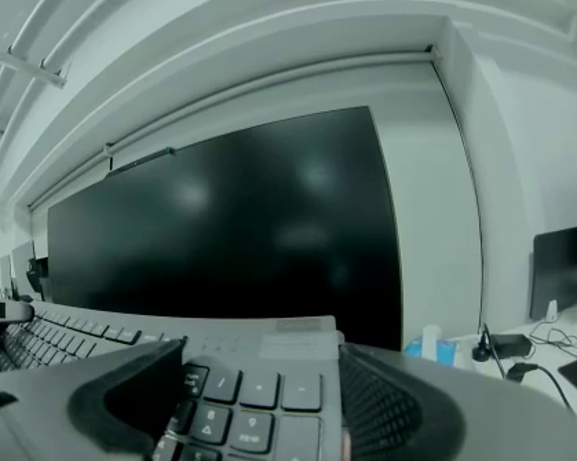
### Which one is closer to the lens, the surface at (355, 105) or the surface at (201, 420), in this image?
surface at (201, 420)

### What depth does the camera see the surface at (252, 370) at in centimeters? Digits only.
8.2

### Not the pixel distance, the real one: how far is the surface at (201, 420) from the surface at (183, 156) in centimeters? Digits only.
23.1

